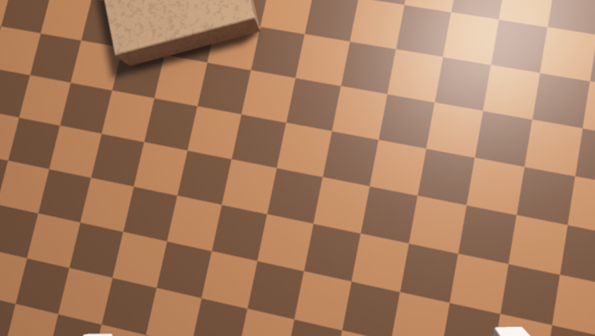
camera range to the spot at pixel (418, 200) = 35.7cm.
the spot at pixel (4, 57) distance from lens = 40.4cm.
camera range to the spot at pixel (459, 278) = 34.9cm.
distance between the spot at pixel (429, 9) and the spot at pixel (4, 57) = 37.5cm.
sensor-to-spot at pixel (429, 9) distance = 37.2cm.
the spot at pixel (234, 244) depth value = 36.8cm.
the spot at pixel (556, 139) distance to camera = 35.2cm.
estimated 3D distance, the spot at pixel (556, 139) to the spot at pixel (418, 200) = 11.9cm.
